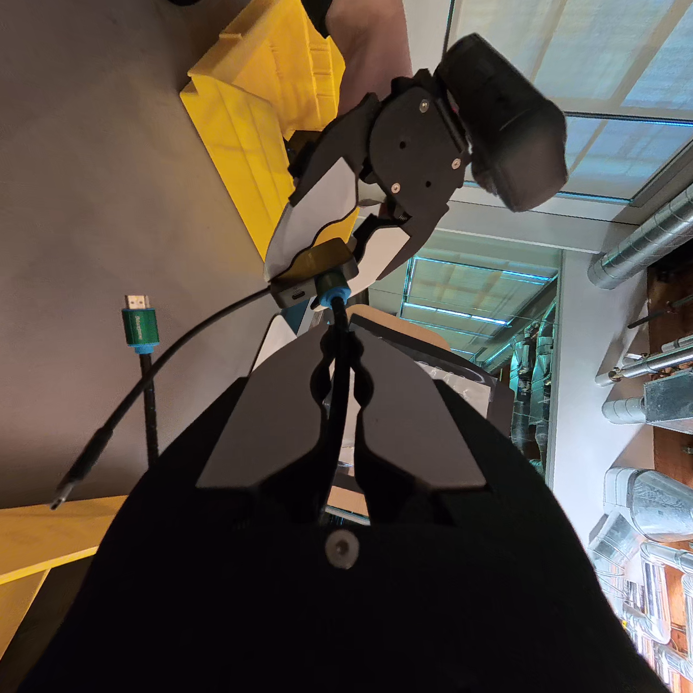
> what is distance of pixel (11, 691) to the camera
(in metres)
0.215 m
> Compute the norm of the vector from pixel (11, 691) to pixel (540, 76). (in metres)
3.503 m
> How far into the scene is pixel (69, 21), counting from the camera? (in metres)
0.183 m
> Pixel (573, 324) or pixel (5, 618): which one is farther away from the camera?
pixel (573, 324)
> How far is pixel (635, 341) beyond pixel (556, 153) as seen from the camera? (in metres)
2.634 m
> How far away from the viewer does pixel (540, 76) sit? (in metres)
2.210 m
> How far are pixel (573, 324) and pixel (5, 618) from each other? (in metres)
3.661 m
